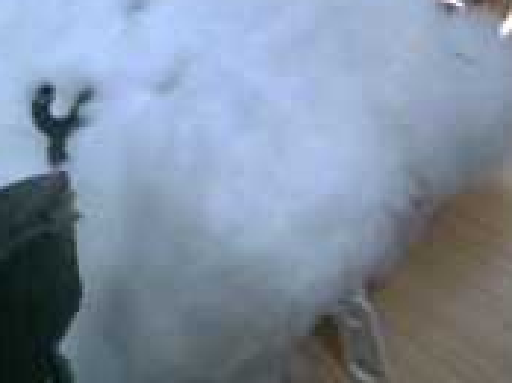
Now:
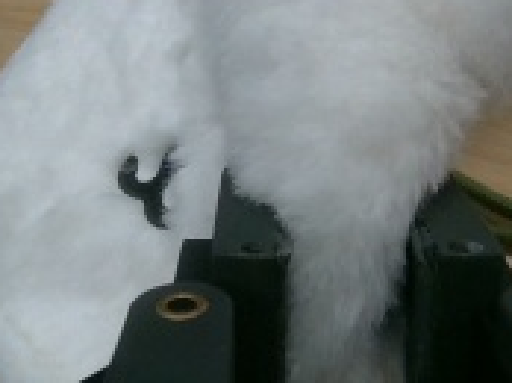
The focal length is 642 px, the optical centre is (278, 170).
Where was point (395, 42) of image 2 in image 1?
moved
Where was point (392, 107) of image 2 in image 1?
moved
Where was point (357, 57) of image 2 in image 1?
moved
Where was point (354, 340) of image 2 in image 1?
moved
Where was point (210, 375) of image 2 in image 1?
on the gripper
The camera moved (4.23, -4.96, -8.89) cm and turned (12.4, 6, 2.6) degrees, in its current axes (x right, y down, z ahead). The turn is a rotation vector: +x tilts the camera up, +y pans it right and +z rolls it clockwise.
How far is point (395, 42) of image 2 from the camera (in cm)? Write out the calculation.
Same point in image 1: it moved, so can't triangulate
Estimated depth: about 8.8 cm
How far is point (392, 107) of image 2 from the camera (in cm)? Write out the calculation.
Same point in image 1: it moved, so can't triangulate
Estimated depth: about 8.5 cm
